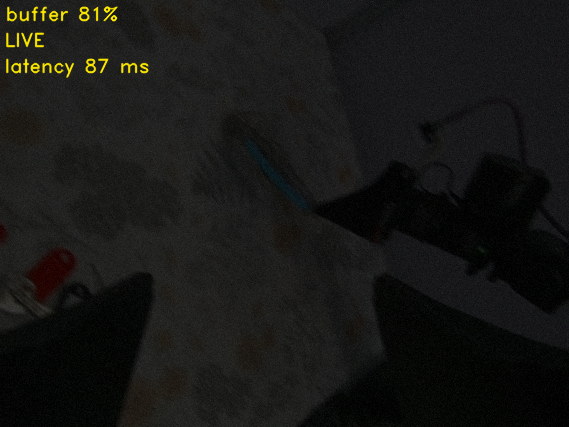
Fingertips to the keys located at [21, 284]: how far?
7.9 in

